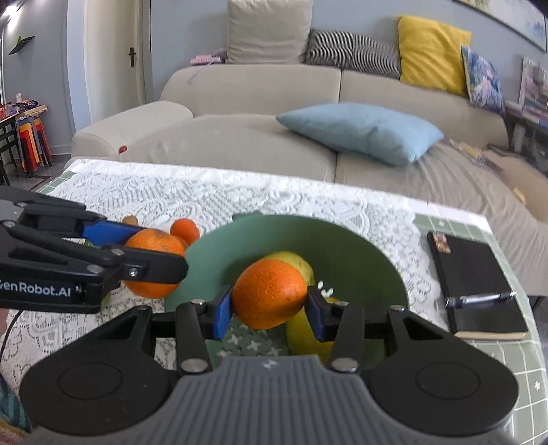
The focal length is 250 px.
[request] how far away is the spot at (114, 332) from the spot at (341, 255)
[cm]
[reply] Around 22.6 cm.
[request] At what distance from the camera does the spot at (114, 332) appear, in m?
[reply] Somewhere near 0.069 m.
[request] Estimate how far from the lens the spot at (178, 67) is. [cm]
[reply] Estimated at 132.7 cm.
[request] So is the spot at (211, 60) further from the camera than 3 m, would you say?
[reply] No
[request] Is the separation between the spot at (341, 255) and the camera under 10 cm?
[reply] No
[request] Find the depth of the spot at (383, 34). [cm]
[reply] I'd say 95.5 cm.
